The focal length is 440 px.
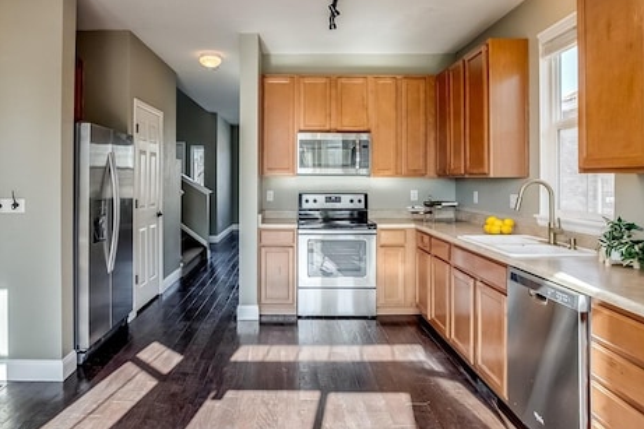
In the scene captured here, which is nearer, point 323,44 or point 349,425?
point 349,425

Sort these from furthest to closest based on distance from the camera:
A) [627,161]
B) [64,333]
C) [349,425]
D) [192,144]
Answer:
1. [192,144]
2. [64,333]
3. [349,425]
4. [627,161]

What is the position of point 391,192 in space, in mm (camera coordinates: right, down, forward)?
(756, -257, 4883)

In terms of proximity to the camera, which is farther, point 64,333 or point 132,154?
point 132,154

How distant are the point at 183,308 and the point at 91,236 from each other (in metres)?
1.63

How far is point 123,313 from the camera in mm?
3657

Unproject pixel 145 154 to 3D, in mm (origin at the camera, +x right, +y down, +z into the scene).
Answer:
(-1844, -630, 4405)

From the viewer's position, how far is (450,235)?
11.2ft

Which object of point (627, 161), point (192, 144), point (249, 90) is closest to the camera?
point (627, 161)

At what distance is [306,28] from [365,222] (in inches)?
76.8

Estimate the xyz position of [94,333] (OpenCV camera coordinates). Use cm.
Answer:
(-166, 86, 314)

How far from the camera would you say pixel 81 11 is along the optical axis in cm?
332

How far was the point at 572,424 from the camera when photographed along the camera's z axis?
1.95m

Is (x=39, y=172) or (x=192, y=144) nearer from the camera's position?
(x=39, y=172)

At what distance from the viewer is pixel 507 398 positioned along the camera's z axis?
2.48m

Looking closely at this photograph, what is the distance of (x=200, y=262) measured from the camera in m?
6.93

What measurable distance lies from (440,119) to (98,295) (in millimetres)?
3422

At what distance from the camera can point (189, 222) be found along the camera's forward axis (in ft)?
26.2

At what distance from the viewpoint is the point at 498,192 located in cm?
390

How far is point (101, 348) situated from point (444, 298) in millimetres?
2685

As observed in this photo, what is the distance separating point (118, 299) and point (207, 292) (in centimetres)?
160

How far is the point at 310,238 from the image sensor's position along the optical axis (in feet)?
13.6

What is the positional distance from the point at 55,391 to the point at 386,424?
1.99 meters
